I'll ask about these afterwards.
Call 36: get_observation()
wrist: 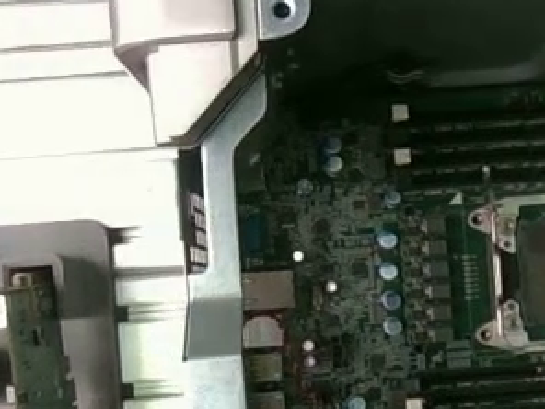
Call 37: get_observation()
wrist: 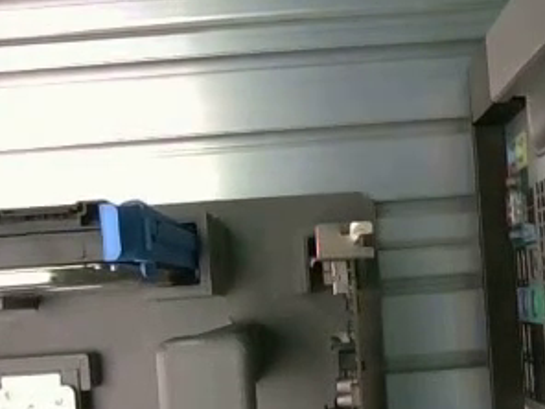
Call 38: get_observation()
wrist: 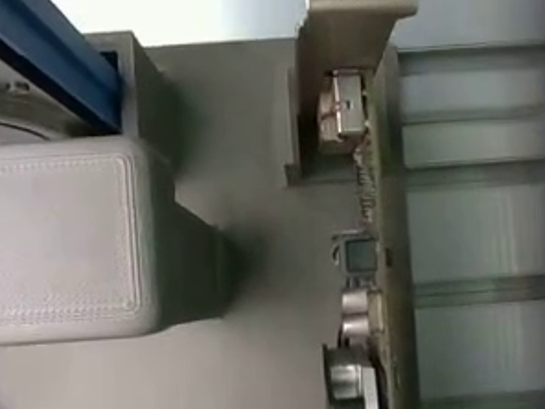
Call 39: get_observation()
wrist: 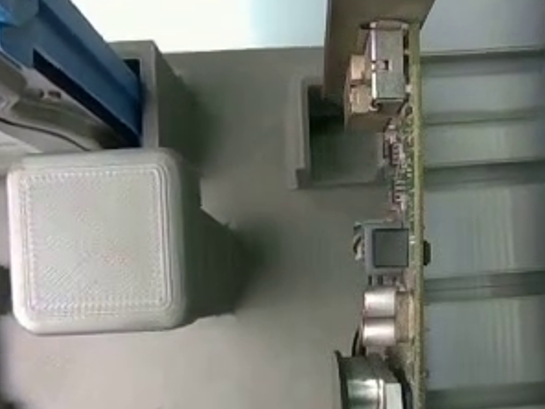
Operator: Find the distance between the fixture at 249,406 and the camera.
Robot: 249 mm.
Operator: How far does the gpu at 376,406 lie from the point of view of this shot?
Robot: 139 mm.
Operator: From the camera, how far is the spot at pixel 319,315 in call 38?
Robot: 240 mm.
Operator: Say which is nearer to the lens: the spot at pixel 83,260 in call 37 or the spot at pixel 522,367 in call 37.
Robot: The spot at pixel 83,260 in call 37.
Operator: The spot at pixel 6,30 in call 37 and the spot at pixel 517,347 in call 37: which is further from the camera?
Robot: The spot at pixel 6,30 in call 37.
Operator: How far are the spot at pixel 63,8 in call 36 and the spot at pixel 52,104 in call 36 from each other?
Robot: 49 mm.
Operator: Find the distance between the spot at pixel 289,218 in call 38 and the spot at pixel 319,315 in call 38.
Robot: 34 mm.
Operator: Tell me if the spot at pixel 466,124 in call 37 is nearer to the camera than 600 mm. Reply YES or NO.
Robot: YES.
